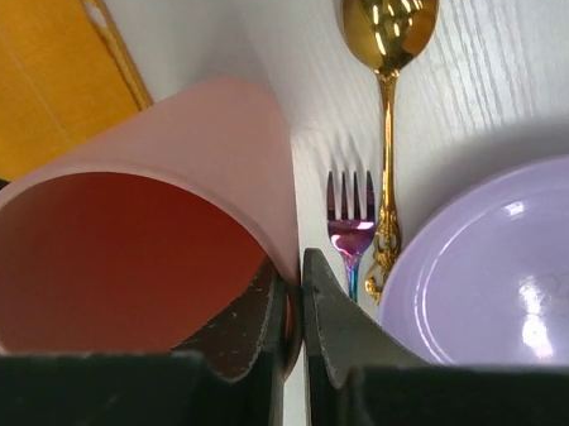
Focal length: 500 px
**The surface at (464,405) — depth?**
around 3.2 cm

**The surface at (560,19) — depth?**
around 21.5 cm

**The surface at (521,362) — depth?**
around 31.0 cm

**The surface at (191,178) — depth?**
around 11.1 cm

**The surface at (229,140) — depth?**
around 15.3 cm

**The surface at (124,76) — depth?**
around 25.0 cm

